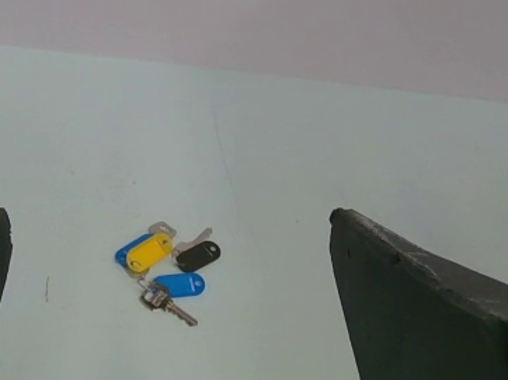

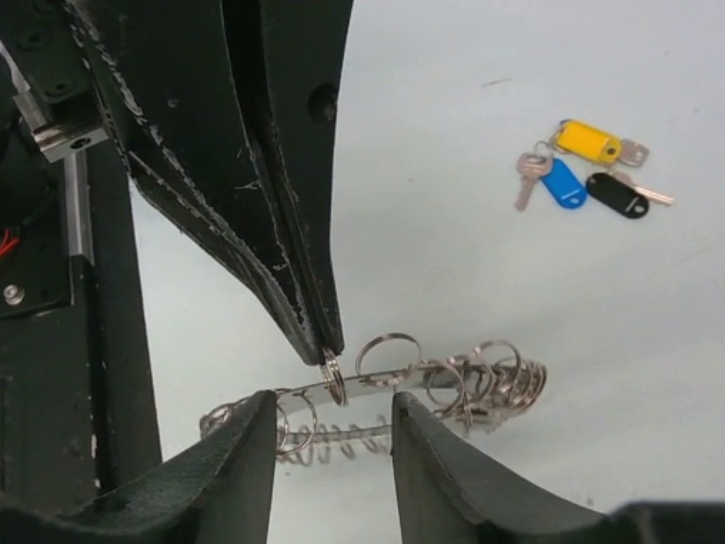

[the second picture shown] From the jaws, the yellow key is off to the right as seen in the photo.
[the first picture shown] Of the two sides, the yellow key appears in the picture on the left.
